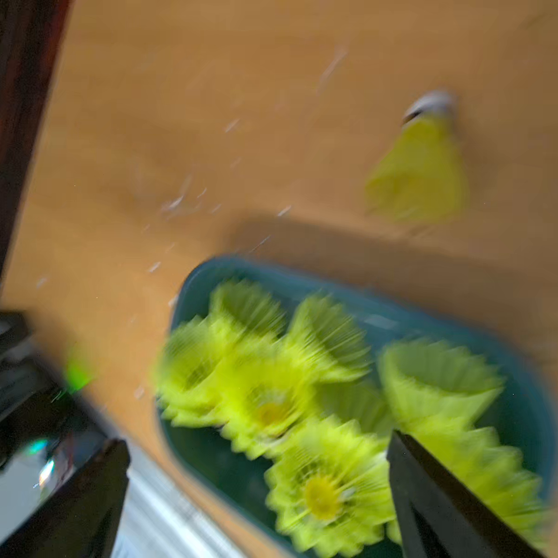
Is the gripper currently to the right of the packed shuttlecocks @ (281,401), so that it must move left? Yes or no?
no
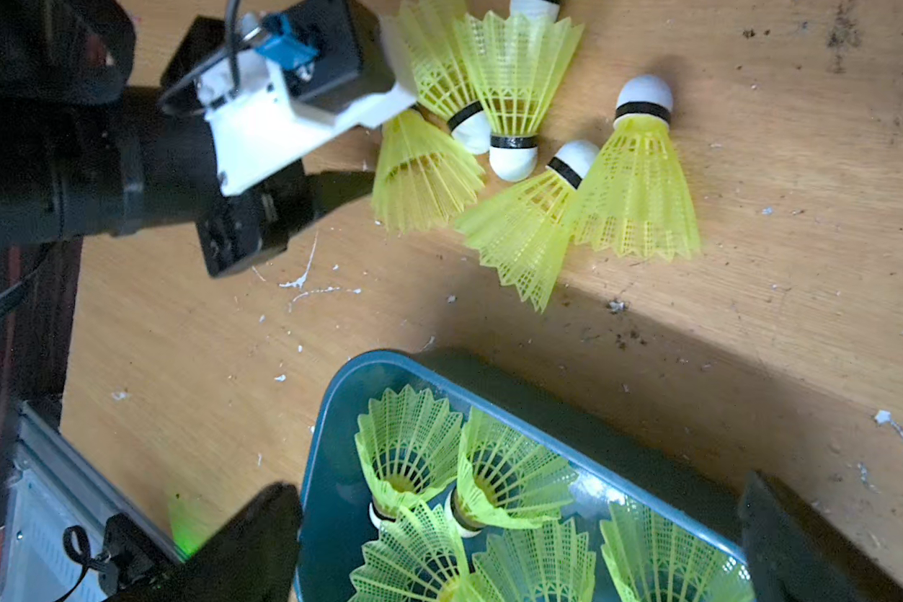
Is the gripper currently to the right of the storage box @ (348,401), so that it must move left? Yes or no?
yes
